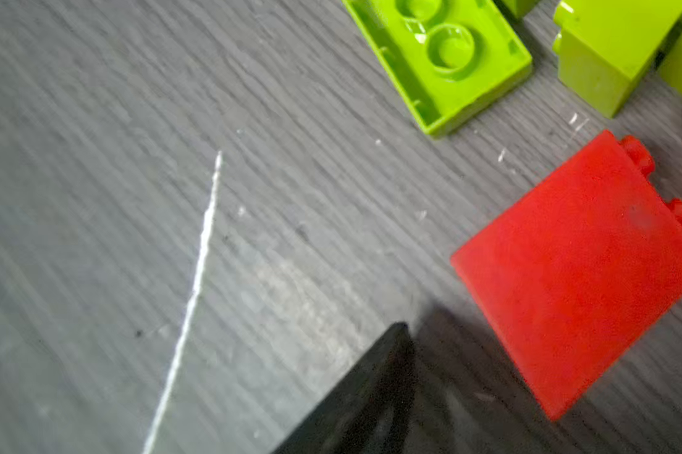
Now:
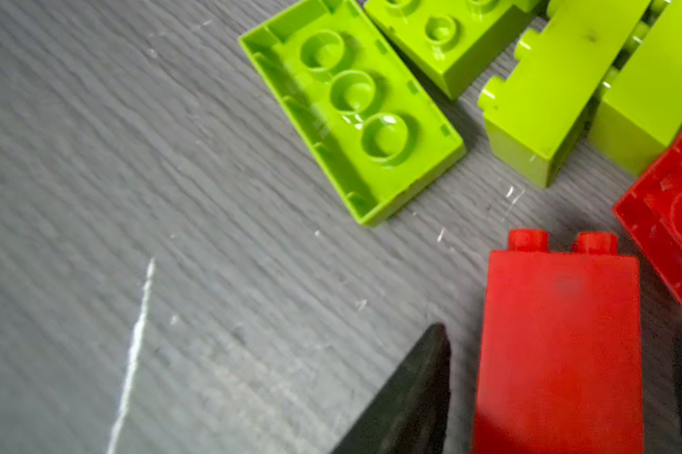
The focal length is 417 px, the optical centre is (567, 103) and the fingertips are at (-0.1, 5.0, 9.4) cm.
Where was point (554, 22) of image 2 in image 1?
out of view
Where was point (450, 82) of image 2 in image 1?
out of view
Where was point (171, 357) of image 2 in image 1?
[239, 245]
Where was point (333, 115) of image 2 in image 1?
[397, 21]
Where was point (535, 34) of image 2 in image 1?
out of view
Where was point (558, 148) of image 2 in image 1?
[641, 68]
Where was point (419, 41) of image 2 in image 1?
out of view
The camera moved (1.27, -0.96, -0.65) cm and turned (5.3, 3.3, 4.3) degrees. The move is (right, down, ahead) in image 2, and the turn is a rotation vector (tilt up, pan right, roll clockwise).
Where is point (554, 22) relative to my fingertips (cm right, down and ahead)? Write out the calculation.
In image 1: out of view, so can't triangulate
Estimated depth ≈ 10.8 cm
Right of the camera = (x − centre x) × depth ÷ focal length = (554 − 567) × 10.8 ÷ 417 = -0.3 cm
Down from the camera = (y − centre y) × depth ÷ focal length = (22 − 103) × 10.8 ÷ 417 = -2.1 cm
From the fingertips = (right, down, depth) − fingertips = (-0.3, -2.1, 10.8) − (-0.1, 5.0, 9.4) = (-0.2, -7.1, 1.4) cm
Between the fingers? no
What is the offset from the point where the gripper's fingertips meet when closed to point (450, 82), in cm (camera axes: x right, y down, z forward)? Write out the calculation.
In image 1: out of view, so can't triangulate
Estimated depth ≈ 12.1 cm
Right of the camera = (x − centre x) × depth ÷ focal length = (450 − 567) × 12.1 ÷ 417 = -3.4 cm
Down from the camera = (y − centre y) × depth ÷ focal length = (82 − 103) × 12.1 ÷ 417 = -0.6 cm
From the fingertips = (right, down, depth) − fingertips = (-3.4, -0.6, 12.1) − (-0.1, 5.0, 9.4) = (-3.3, -5.6, 2.7) cm
Between the fingers? no
